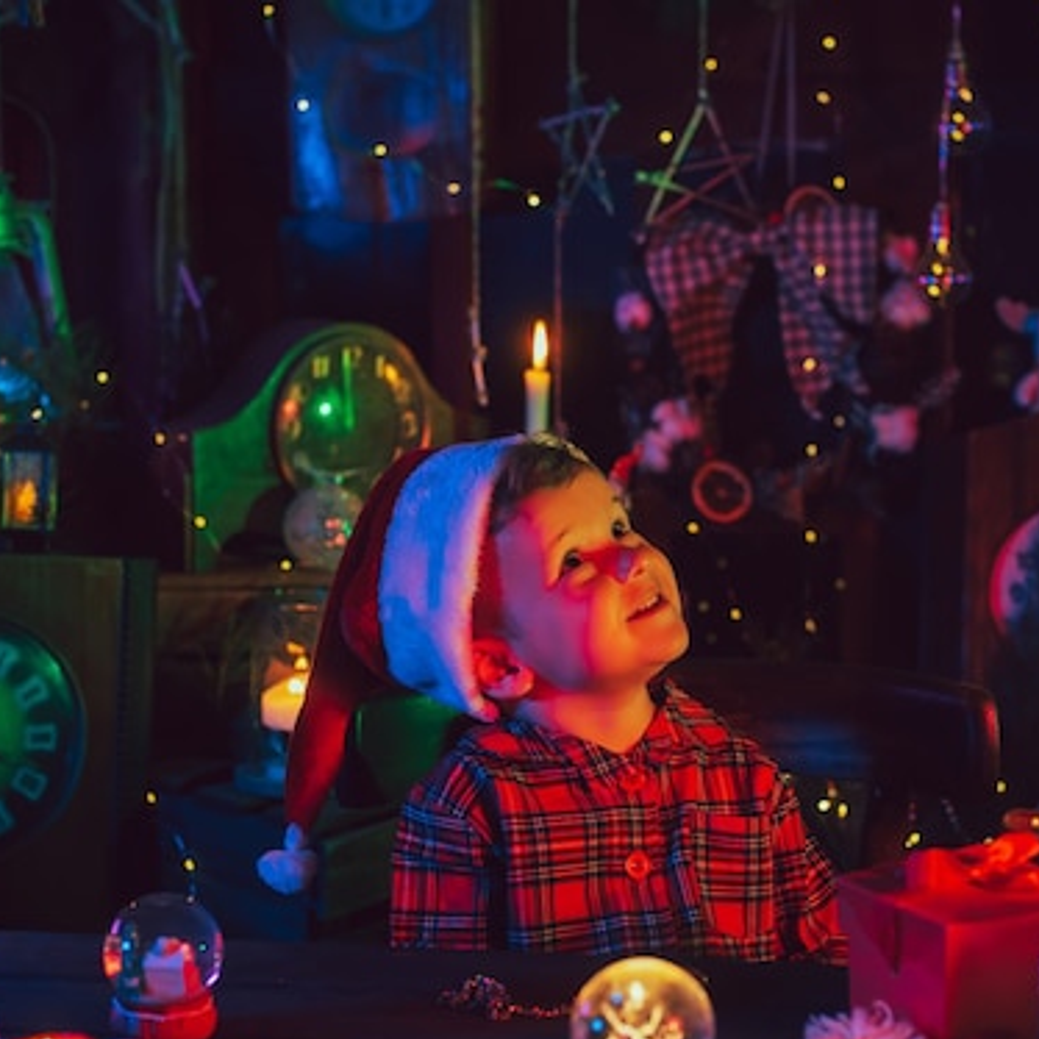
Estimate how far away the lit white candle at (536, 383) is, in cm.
259.8
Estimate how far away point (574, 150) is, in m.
5.266
